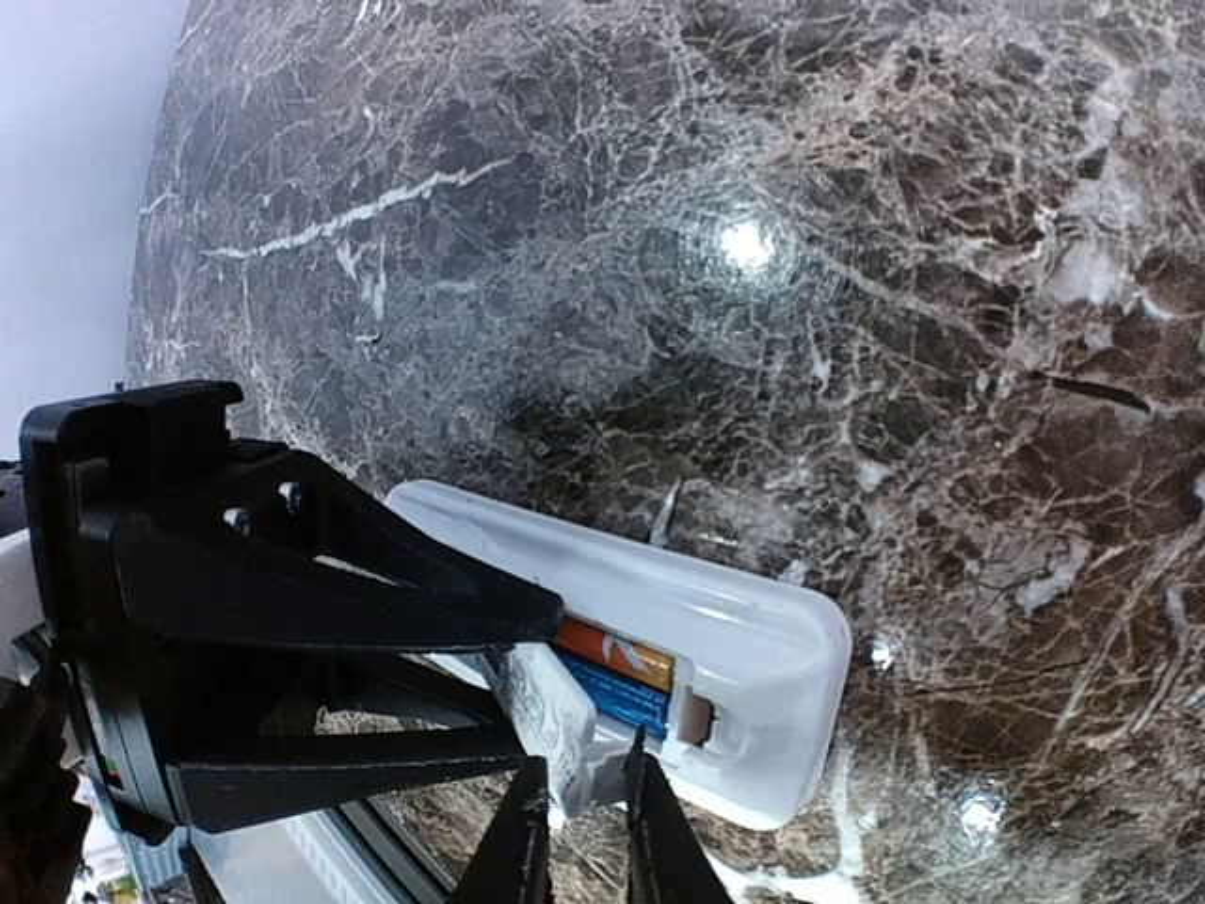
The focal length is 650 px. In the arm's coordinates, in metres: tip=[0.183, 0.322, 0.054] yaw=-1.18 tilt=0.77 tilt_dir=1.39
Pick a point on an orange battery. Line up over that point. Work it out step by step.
Orange battery: pixel (612, 650)
Where the gripper would land: (679, 719)
Gap right in the picture ≈ -0.014 m
Gap up in the picture ≈ 0.012 m
Picture right, in the arm's axes = (cos(yaw), sin(yaw)) = (cos(-1.18), sin(-1.18)) = (0.381, -0.925)
Picture up, in the arm's axes = (-sin(yaw), cos(yaw)) = (0.925, 0.381)
Move = gap right × picture right + gap up × picture up = -0.014 × (0.381, -0.925) + 0.012 × (0.925, 0.381) = (0.006, 0.018) m
Goal = tip + move = (0.183, 0.322) + (0.006, 0.018) = (0.189, 0.340) m
Distance to move = √(0.006² + 0.018²) = 0.019 m
Already lined up (within 0.02 m)? 0.019 < 0.02, so yes
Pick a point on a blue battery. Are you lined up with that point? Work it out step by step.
Blue battery: pixel (637, 705)
Where the gripper would land: (679, 719)
Gap right in the picture ≈ -0.009 m
Gap up in the picture ≈ 0.003 m
Picture right, in the arm's axes = (cos(yaw), sin(yaw)) = (cos(-1.18), sin(-1.18)) = (0.381, -0.925)
Picture up, in the arm's axes = (-sin(yaw), cos(yaw)) = (0.925, 0.381)
Move = gap right × picture right + gap up × picture up = -0.009 × (0.381, -0.925) + 0.003 × (0.925, 0.381) = (-0.001, 0.009) m
Goal = tip + move = (0.183, 0.322) + (-0.001, 0.009) = (0.182, 0.331) m
Distance to move = √((-0.001)² + 0.009²) = 0.009 m
Lined up (within 0.02 m)? 0.009 < 0.02, so yes
